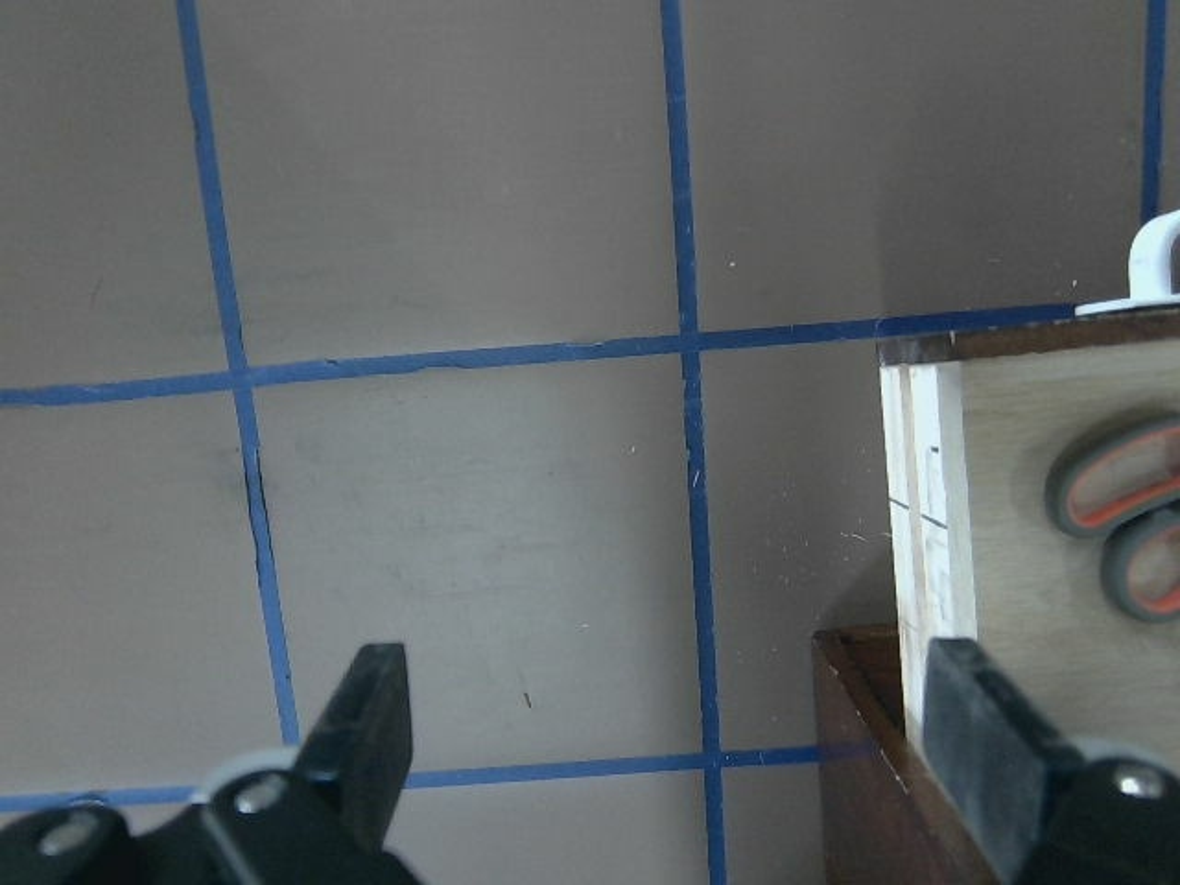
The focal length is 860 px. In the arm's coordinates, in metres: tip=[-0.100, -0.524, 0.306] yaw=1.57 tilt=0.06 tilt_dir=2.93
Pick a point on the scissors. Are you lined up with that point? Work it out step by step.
Scissors: at (1112, 487)
Where the gripper would land: (633, 427)
Error right in the image ~ 0.186 m
Error up in the image ~ -0.010 m
Image right, in the arm's axes = (cos(yaw), sin(yaw)) = (cos(1.57), sin(1.57)) = (0.001, 1.000)
Image up, in the arm's axes = (-sin(yaw), cos(yaw)) = (-1.000, 0.001)
Move = error right * image right + error up * image up = 0.186 * (0.001, 1.000) + (-0.010) * (-1.000, 0.001) = (0.010, 0.186) m
Target = tip + move = (-0.100, -0.524) + (0.010, 0.186) = (-0.090, -0.338) m
Length of the move = sqrt(0.010**2 + 0.186**2) = 0.186 m
Lined up (within 0.02 m)? 0.186 >= 0.02, so no
